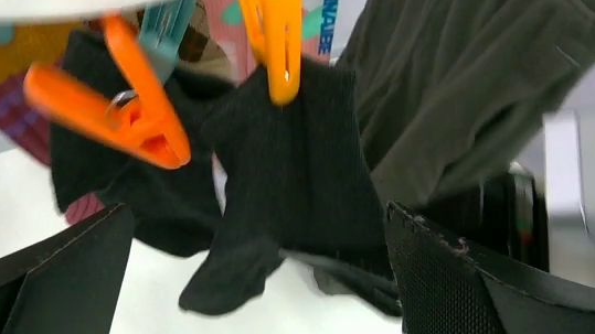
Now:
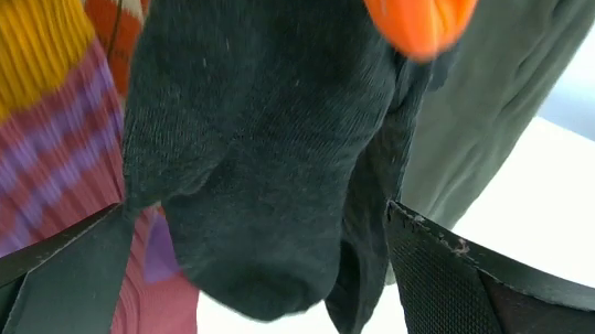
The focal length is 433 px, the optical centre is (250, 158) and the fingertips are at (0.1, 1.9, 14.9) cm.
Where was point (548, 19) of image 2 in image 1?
[471, 143]
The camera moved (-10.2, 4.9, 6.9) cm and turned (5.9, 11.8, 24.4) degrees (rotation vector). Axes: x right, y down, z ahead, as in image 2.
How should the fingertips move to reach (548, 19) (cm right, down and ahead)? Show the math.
In image 1: (471, 143)
Lens distortion: small
Without the rotation = (471, 143) rotated by (-5.9, -11.8, -24.4) degrees = (355, 121)
Parallax in x = 355 - 548 = -193 px
Pixels from centre = 355 - 250 = 105 px
Depth = (focal length * move right - pixels from centre * move ahead) / parallax = (433 * (-10.2) - 105 * 6.9) / (-193) = (-4416.6 - 724.5) / (-193) = -5141.1 / (-193) = 26.6 cm
Right of the camera: about 18.6 cm
Down from the camera: about -8.7 cm
From the fingertips = (right, down, depth) - fingertips = (18.6, -8.7, 26.6) - (0.1, 1.9, 14.9) = (18.5, -10.6, 11.7) cm
Between the fingers? no
